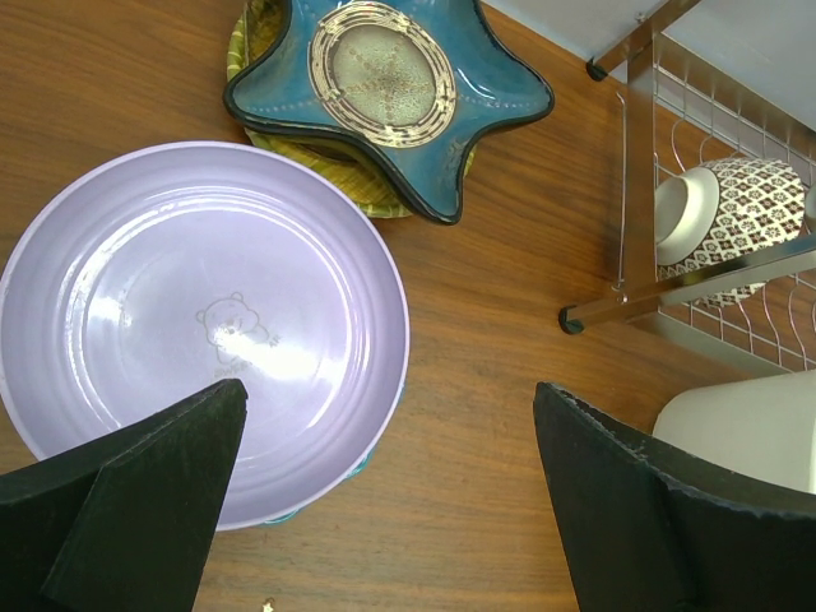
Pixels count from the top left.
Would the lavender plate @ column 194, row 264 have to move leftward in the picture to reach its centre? No.
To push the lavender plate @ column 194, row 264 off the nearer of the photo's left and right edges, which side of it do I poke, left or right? Right.
